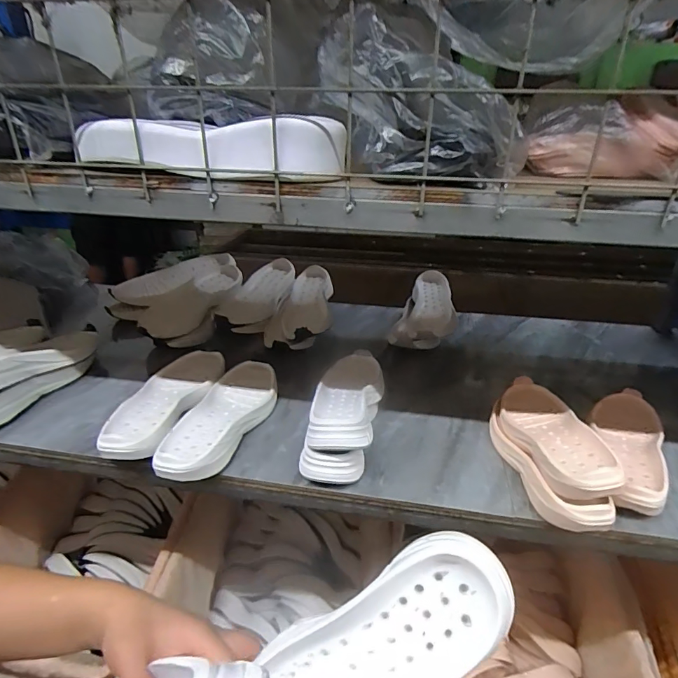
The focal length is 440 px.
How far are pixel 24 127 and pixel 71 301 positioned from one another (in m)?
0.802

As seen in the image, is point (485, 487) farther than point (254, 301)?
No

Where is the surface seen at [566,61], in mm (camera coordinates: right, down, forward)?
(200, -243, 382)

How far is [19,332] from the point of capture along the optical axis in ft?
2.993

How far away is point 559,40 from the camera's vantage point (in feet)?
1.194

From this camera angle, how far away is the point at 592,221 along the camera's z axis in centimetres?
38.1

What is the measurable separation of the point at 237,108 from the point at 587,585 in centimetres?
126.0

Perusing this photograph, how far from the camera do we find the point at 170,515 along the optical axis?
1237mm

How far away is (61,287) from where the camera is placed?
1.175 meters

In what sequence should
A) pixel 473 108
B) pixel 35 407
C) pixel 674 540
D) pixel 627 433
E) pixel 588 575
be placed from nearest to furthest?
pixel 473 108
pixel 674 540
pixel 627 433
pixel 35 407
pixel 588 575

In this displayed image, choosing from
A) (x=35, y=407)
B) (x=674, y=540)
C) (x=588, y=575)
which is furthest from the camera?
(x=588, y=575)

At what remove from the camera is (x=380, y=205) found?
40.5 centimetres

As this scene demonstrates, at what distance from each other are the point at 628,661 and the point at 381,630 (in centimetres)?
76.7

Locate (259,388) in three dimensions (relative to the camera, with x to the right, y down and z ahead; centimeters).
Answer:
(-14.1, 8.8, 77.5)

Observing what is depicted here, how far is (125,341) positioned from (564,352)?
1.030 m

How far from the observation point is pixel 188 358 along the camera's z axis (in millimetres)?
846

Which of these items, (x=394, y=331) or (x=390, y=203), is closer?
(x=390, y=203)

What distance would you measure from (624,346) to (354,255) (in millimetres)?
1424

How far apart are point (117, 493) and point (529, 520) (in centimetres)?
119.2

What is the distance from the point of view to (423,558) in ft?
1.040

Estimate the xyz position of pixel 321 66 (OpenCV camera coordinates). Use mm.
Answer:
(-18, -283, 453)

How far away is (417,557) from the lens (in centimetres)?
31.8

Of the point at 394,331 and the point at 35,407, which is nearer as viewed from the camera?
the point at 35,407
